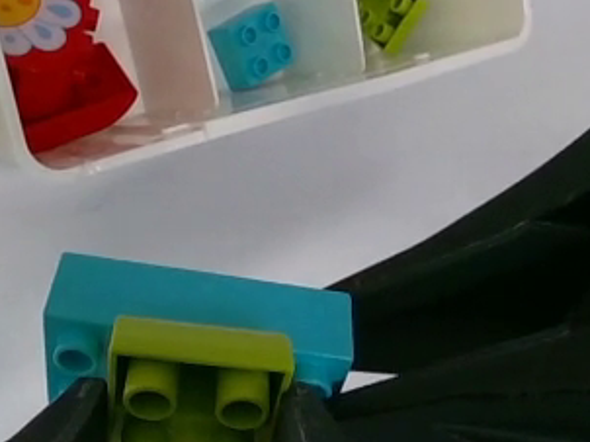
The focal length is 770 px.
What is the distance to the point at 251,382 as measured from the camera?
0.138 m

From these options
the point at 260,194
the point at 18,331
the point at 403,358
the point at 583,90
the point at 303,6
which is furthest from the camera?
the point at 583,90

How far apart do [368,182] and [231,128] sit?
188 millimetres

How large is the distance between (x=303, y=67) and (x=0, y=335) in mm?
202

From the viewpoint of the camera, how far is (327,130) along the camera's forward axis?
45.5 centimetres

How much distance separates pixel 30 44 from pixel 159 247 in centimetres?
13.0

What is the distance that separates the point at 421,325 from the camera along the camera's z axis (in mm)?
181

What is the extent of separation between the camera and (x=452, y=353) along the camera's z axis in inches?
7.42

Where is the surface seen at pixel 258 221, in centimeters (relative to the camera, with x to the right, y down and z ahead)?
(-2.1, 0.1, 42.8)

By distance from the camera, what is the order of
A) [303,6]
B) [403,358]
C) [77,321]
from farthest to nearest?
[303,6]
[403,358]
[77,321]

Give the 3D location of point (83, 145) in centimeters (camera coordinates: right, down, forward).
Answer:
(-8.8, -3.1, 31.5)

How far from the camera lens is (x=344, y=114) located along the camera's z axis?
46.3 centimetres

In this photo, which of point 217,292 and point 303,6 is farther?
point 303,6

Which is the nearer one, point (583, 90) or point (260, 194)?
point (260, 194)

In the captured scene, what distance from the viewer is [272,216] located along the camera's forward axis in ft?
1.421

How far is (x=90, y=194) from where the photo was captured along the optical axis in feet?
1.196

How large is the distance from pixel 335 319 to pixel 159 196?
0.784ft

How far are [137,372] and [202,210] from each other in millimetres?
273

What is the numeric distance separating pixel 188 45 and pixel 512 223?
20.1 cm

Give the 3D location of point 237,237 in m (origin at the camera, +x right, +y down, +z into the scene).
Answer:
(-0.032, 0.009, 0.419)

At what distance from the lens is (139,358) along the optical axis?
13.6cm

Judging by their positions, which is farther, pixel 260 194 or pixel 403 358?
pixel 260 194

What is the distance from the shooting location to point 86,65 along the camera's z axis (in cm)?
32.4
